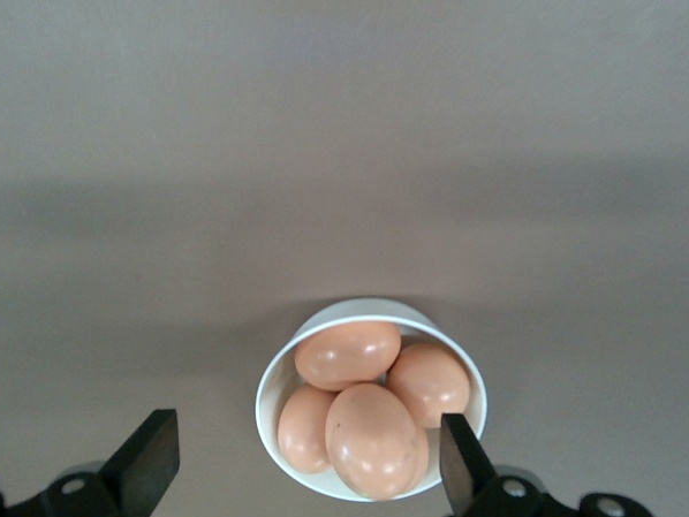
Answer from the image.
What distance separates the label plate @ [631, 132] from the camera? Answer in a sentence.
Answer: This image doesn't seem to have a label plate in it.
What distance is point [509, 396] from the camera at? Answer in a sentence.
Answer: That's 27.4 centimetres.
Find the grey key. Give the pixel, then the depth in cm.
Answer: There isn't a grey key in this view.
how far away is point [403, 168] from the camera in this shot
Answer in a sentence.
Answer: It's roughly 22.7 centimetres from the lens.
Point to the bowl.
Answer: [274, 387]
